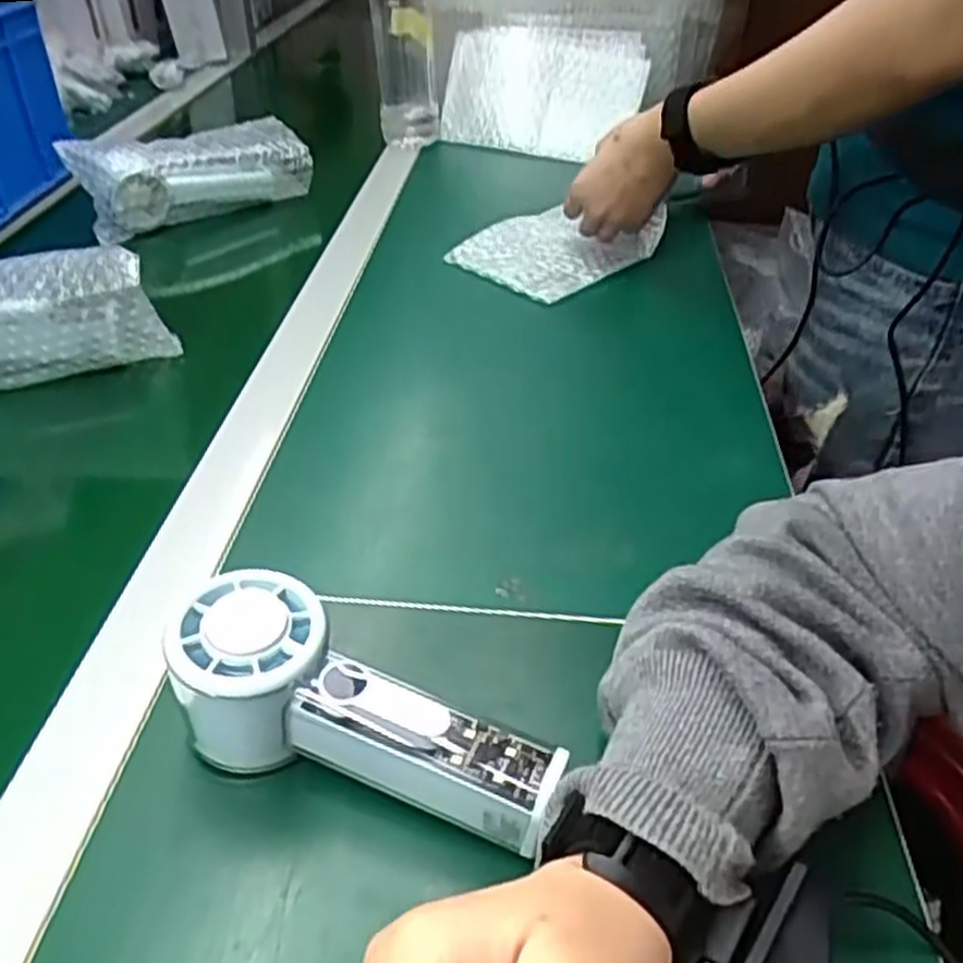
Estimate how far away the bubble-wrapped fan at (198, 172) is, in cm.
82.9
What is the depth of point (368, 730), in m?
0.296
